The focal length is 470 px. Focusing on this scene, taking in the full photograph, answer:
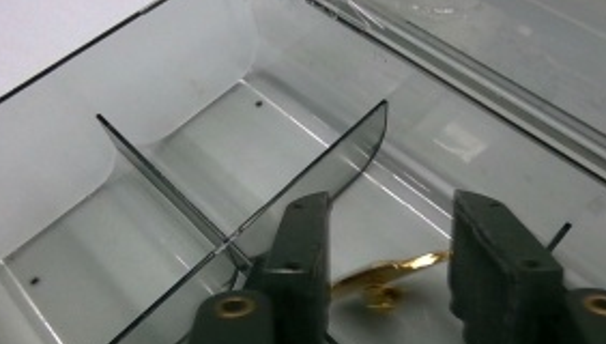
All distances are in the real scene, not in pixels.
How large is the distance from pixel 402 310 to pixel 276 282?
6.5 centimetres

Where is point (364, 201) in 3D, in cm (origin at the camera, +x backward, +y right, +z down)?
(-14.4, 1.9, 0.9)

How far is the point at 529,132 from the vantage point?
10.0 cm

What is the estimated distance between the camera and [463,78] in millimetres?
108

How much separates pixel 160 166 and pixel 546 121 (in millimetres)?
118

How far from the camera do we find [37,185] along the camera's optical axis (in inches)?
5.64

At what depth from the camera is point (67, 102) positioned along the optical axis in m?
0.135

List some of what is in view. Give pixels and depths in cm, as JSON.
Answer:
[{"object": "box", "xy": [164, 61], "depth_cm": 15.0}, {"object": "divider", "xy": [327, 158], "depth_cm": 12.9}]

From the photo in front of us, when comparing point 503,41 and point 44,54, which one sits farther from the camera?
point 44,54

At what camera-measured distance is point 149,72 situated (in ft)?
0.484

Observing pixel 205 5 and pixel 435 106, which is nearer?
pixel 435 106

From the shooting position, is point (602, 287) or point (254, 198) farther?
point (254, 198)

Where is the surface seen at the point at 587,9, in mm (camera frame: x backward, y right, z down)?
(-176, 112, -64)

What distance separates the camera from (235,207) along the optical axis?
14.8cm

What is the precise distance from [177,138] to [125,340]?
0.241 ft

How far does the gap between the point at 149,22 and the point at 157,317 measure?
81 millimetres

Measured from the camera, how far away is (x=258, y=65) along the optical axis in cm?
17.6

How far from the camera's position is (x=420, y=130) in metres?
0.133
